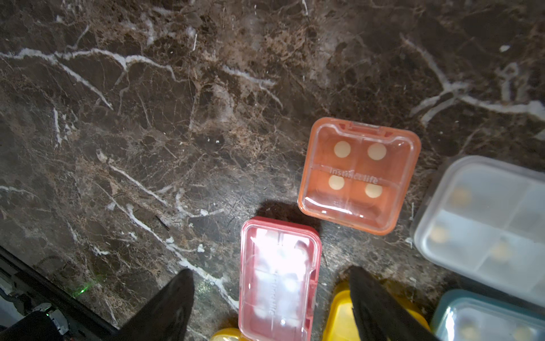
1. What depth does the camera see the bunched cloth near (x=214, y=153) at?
Not visible
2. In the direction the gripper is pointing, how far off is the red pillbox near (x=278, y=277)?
About 4.4 cm
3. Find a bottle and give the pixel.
No bottle in this image
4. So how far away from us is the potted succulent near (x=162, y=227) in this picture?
No potted succulent in view
